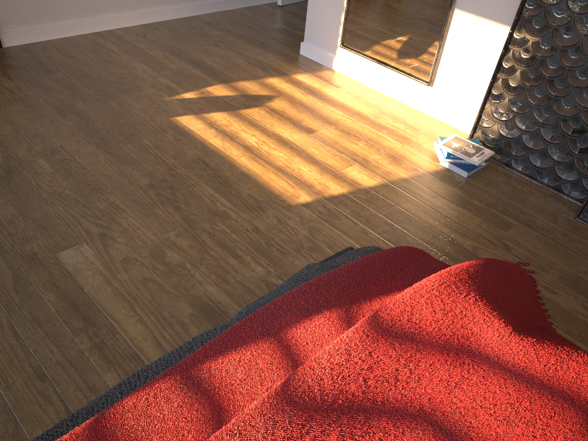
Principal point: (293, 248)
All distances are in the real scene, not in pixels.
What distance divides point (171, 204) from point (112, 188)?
270 millimetres

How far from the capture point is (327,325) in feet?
3.06

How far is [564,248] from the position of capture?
6.84ft

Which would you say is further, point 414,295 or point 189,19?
point 189,19

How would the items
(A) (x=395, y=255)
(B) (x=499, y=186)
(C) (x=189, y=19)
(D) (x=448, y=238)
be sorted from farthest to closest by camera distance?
(C) (x=189, y=19) > (B) (x=499, y=186) > (D) (x=448, y=238) > (A) (x=395, y=255)

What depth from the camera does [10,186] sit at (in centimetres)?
204

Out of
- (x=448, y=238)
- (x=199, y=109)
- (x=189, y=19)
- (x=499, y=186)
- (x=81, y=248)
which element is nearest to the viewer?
(x=81, y=248)

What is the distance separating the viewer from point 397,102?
3008 millimetres

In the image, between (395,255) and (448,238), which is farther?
(448,238)

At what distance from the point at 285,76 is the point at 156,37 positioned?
99 cm

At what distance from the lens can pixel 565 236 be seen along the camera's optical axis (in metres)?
2.15

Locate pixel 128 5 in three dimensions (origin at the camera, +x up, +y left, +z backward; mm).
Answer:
(1662, 1133, -3476)

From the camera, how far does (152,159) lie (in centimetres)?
229

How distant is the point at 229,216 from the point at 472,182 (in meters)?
1.18

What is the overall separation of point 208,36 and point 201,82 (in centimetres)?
77

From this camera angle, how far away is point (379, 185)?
2.31 meters

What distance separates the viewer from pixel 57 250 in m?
1.79

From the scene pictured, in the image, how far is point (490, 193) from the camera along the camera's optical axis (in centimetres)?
235

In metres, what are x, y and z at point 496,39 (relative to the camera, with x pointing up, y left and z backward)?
(1.02, -0.99, -2.48)

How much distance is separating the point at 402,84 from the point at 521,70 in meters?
0.78

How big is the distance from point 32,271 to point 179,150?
3.01 feet

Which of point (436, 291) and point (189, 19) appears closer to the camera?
point (436, 291)

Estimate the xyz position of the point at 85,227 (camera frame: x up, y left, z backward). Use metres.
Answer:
(0.08, 0.78, -1.90)
